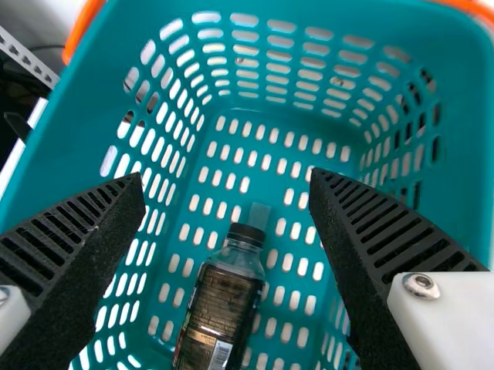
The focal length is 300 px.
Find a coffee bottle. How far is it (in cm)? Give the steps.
Position in the image: (221, 304)
Edges: (193, 291), (256, 310)
Apparent span = √((256 - 193)² + (310 - 291)²) = 66 px
Physical span ≈ 6.4 cm
Distance = focal length · physical span / apparent span = 300 · 6.4 / 66 = 29.1 cm
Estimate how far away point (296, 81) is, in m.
0.331
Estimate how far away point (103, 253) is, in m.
0.101
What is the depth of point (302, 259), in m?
0.351
